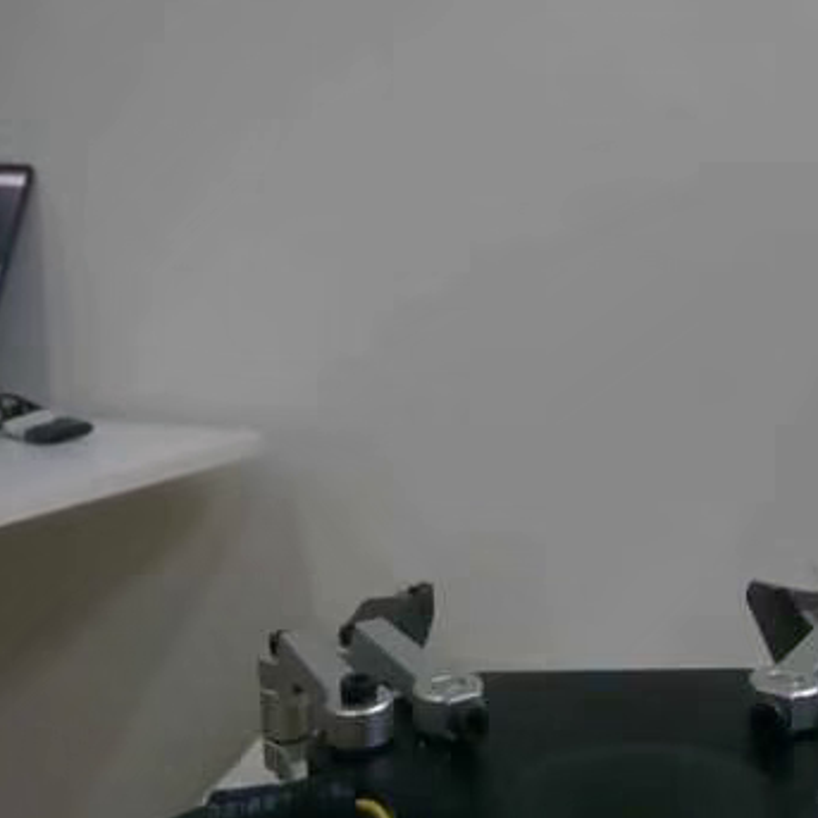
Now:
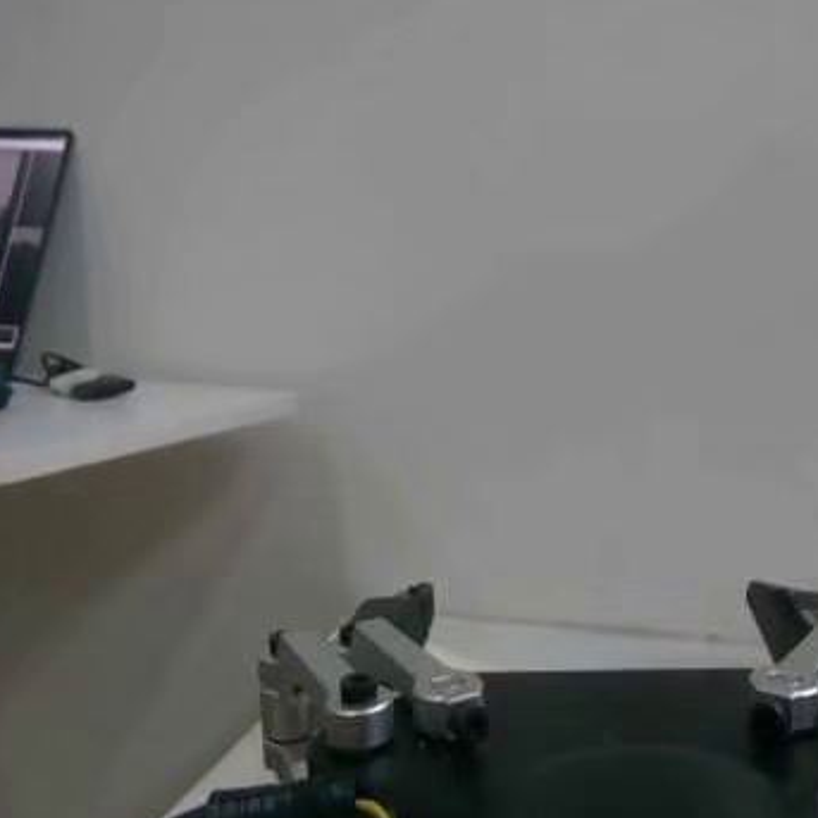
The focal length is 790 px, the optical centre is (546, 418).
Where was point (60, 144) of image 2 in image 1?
[20, 179]
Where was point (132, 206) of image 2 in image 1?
[94, 241]
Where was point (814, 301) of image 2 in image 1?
[787, 336]
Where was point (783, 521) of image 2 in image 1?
[760, 557]
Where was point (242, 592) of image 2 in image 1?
[206, 637]
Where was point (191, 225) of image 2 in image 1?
[156, 261]
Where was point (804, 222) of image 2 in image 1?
[776, 258]
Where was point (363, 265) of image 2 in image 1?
[332, 301]
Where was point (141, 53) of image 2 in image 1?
[105, 87]
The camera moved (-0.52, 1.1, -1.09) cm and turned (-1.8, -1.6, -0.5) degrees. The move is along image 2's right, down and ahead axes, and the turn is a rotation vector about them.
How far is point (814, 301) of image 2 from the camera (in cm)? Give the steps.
Match in image 1: (787, 336)
Lens distortion: small
Corrected for the turn = (787, 336) rotated by (1.8, 1.6, 0.5) degrees = (813, 312)
Parallax in y = 312 - 301 = 11 px
Pixels from centre = 312 - 418 = -106 px
Depth = (focal length × move down - pixels from centre × move ahead) / parallax = (790 × 1.1 - (-106) × (-1.09)) / 11 = (869 - 115.54) / 11 = 753.46 / 11 = 68.5 cm
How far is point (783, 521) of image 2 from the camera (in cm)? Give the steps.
Match in image 1: (760, 557)
Lens distortion: small
Corrected for the turn = (760, 557) rotated by (1.8, 1.6, 0.5) degrees = (782, 535)
Parallax in y = 535 - 521 = 14 px
Pixels from centre = 535 - 418 = 117 px
Depth = (focal length × move down - pixels from centre × move ahead) / parallax = (790 × 1.1 - 117 × (-1.09)) / 14 = (869 - (-127.53)) / 14 = 996.53 / 14 = 71.2 cm
